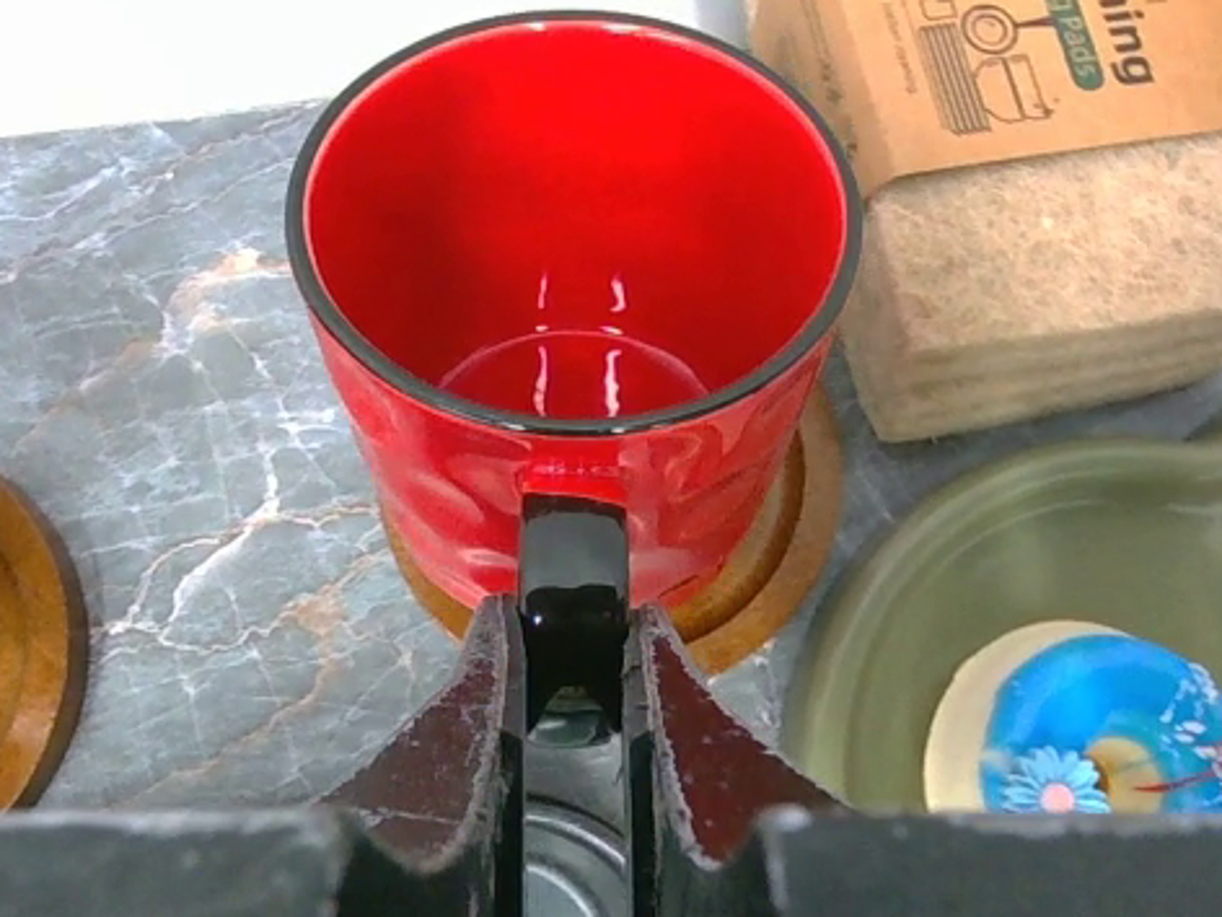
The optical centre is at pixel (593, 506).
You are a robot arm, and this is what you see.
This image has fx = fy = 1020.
<question>Estimate the camera-relative 3D coordinates of the red mug. Units: m. Axes: x right, y down, z forward.</question>
<answer>(-0.004, -0.054, 0.196)</answer>
